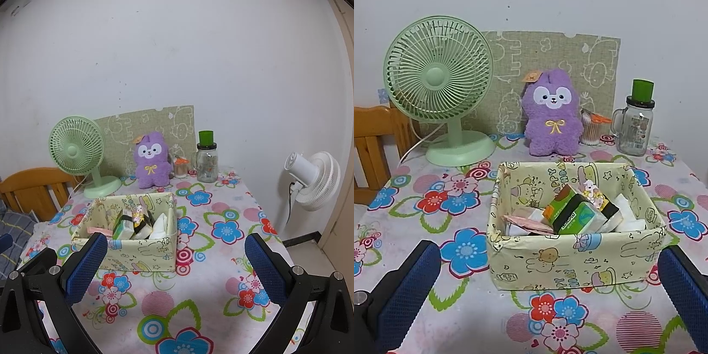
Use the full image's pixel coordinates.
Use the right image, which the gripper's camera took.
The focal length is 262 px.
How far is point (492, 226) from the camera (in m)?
0.261
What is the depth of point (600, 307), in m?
0.279
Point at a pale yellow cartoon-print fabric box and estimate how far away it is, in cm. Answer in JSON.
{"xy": [567, 264], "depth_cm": 26.9}
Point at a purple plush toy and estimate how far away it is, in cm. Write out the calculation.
Location: (553, 116)
Opposite edges: (526, 116), (579, 111)
Span in pixels = sqrt((579 - 526)^2 + (116 - 111)^2) = 53 px
True span: about 12.8 cm
Distance from the camera = focal length * true span / span in pixels = 262 * 12.8 / 53 = 63.3 cm
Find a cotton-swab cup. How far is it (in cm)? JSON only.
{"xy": [590, 129], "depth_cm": 66.1}
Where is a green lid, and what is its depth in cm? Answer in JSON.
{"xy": [643, 91], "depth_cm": 56.9}
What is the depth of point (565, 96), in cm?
61.3
